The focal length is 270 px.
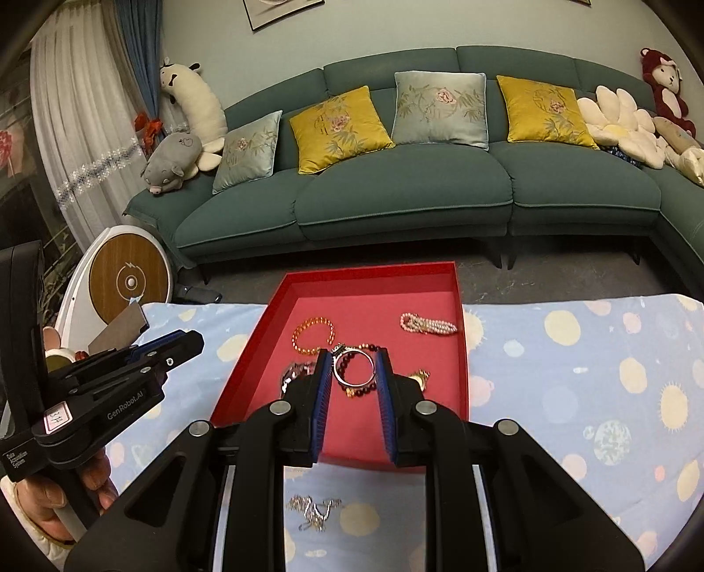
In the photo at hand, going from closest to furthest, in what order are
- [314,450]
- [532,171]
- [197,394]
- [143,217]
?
[314,450] < [197,394] < [532,171] < [143,217]

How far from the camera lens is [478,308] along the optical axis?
316 millimetres

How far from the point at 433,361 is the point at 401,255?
0.868m

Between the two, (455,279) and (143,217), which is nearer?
(455,279)

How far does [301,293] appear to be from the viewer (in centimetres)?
41.0

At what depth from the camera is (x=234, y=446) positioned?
6.4cm

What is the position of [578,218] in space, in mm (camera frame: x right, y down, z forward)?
(702, -209, 602)

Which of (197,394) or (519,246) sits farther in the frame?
(519,246)

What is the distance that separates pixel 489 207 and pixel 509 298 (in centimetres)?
31.1

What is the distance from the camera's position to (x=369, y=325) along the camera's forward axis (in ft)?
1.128

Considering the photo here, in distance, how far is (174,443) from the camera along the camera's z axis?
0.181 ft

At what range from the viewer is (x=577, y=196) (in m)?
0.575

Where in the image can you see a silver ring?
[353, 366]

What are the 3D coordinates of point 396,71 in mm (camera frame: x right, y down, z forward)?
(218, -1052, 1018)

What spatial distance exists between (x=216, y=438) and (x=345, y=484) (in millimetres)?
191

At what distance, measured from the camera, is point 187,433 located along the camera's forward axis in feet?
0.197

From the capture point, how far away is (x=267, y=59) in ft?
3.787

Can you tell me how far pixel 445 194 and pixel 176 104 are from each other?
6.539ft
